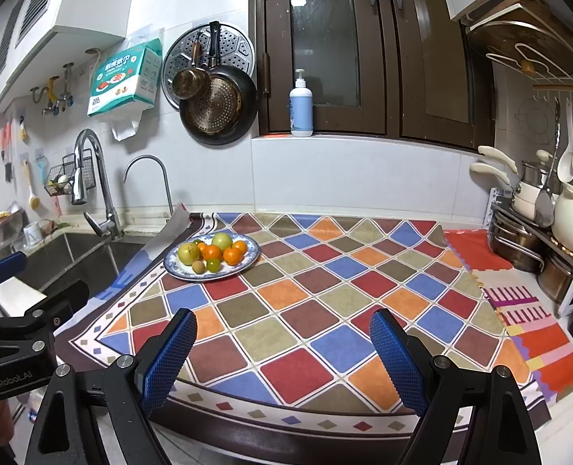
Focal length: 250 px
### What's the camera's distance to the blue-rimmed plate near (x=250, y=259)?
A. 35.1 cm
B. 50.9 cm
B

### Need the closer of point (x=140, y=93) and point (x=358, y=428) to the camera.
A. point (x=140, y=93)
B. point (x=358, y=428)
B

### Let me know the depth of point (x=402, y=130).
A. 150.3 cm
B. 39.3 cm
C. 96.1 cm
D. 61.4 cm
D

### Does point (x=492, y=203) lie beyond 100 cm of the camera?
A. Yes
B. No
B

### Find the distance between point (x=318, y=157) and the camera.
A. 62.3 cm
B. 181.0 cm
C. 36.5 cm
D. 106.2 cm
A

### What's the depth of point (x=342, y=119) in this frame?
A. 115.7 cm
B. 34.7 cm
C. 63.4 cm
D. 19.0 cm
C

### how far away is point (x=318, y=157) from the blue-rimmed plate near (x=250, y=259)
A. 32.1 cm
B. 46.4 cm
A

